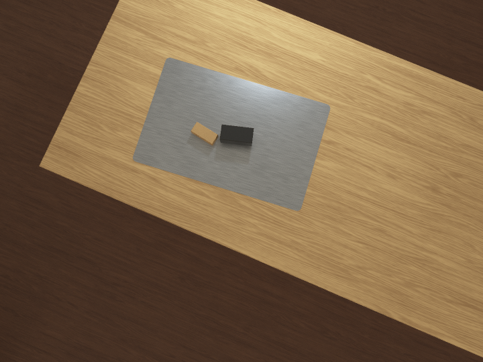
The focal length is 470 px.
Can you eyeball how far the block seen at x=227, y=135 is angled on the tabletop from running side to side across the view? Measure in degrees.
7

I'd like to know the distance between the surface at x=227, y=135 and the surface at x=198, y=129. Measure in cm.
7

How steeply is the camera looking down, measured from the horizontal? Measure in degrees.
83

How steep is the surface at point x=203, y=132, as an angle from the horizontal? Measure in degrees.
0

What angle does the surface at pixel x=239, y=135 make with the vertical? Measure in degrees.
90

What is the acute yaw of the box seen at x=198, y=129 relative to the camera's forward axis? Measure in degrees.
58

